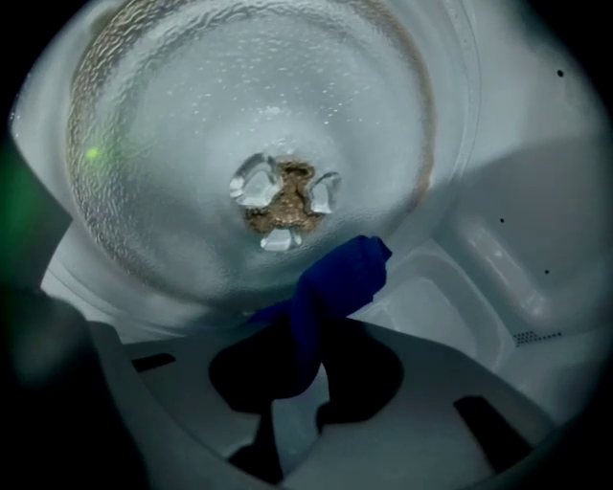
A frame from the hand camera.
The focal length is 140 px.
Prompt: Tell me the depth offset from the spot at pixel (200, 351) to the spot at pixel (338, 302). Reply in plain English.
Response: The front-to-back separation from the spot at pixel (200, 351) back to the spot at pixel (338, 302) is 0.045 m.

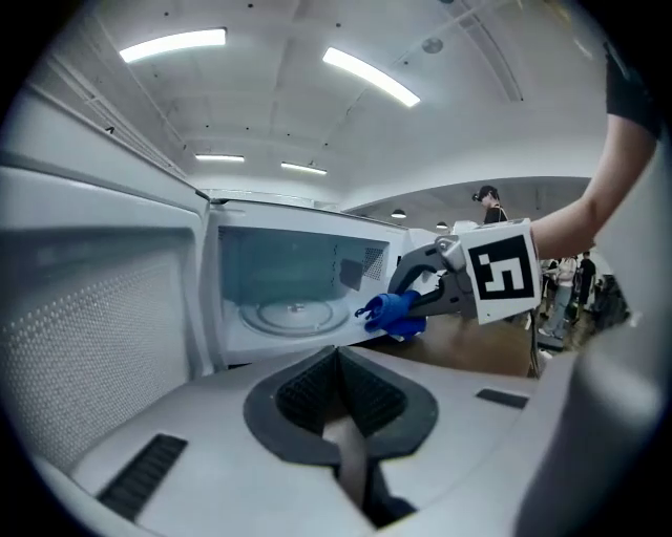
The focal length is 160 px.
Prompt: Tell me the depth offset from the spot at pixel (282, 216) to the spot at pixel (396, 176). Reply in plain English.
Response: The front-to-back separation from the spot at pixel (282, 216) back to the spot at pixel (396, 176) is 3.130 m.

